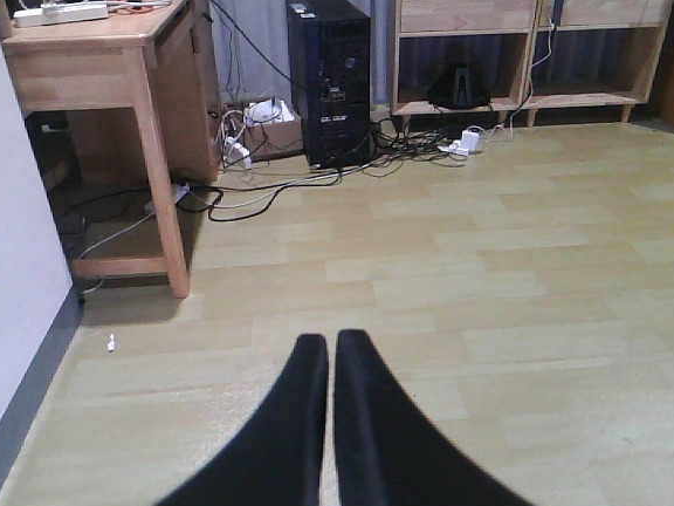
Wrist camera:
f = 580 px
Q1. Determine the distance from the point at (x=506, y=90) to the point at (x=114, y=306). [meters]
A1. 2.038 m

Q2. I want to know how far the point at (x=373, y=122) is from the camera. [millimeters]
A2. 2761 mm

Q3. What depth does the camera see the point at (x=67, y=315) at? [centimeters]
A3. 147.9 cm

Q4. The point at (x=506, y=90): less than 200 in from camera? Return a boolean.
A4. true

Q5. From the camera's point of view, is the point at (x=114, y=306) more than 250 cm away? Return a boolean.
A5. false

